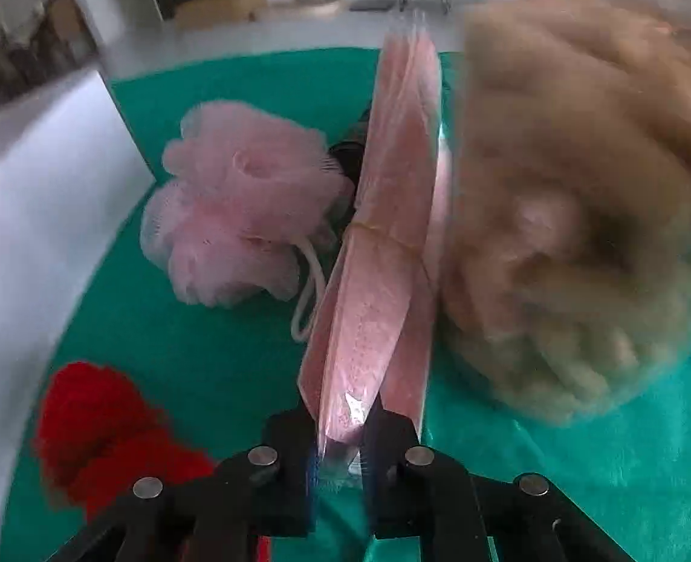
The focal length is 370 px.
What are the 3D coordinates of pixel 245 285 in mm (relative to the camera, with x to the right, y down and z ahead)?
(-42, 2, 153)

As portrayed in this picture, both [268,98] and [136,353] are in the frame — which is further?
[268,98]

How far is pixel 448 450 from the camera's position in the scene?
0.12 m

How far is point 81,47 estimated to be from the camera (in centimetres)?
250.8

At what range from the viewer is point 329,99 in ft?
0.88

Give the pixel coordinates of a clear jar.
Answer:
(599,201)

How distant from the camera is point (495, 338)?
0.10 meters

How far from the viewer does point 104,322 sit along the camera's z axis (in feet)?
0.56

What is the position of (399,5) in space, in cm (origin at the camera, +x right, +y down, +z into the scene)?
(37.0, -179.4, 193.6)

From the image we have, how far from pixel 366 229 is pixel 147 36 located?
3.82 m

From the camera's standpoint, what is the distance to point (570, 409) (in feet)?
0.34

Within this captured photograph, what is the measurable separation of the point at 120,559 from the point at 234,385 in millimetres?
104

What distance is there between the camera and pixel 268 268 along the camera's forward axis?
0.15m

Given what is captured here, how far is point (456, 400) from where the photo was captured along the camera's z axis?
132mm

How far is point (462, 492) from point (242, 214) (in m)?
0.13

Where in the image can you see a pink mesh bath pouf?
(236, 201)

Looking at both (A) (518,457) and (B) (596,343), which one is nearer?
(B) (596,343)

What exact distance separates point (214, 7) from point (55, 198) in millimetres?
2730

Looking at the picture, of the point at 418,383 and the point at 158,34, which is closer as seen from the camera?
the point at 418,383
